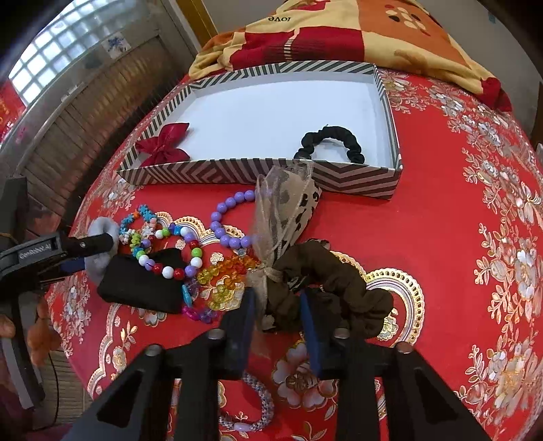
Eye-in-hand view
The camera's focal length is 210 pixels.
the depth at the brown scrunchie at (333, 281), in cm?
Approximately 11.2 cm.
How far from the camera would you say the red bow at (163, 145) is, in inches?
I'd estimate 9.2 in.
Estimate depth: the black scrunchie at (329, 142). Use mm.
The depth is 183 mm.
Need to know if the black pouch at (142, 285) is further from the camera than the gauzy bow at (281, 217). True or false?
true
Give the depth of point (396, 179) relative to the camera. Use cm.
Approximately 12.3 cm.
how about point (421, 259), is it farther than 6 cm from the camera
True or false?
true
